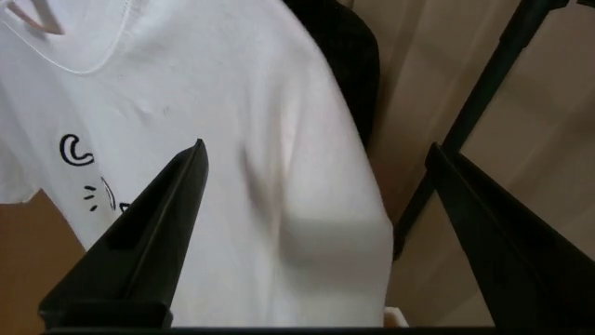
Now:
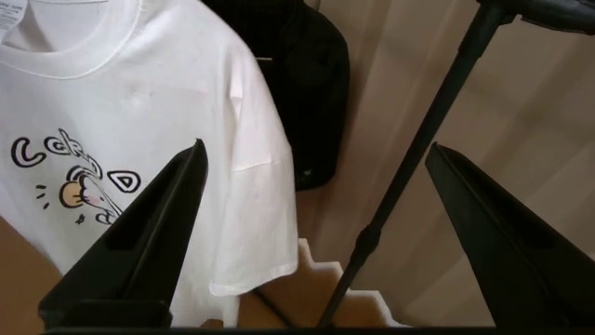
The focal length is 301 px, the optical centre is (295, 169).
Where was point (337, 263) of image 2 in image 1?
hidden
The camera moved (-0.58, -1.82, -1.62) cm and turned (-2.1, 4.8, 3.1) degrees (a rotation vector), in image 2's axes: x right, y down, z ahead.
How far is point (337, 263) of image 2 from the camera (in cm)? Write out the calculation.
Same point in image 1: hidden, so can't triangulate
Depth ≈ 125.7 cm
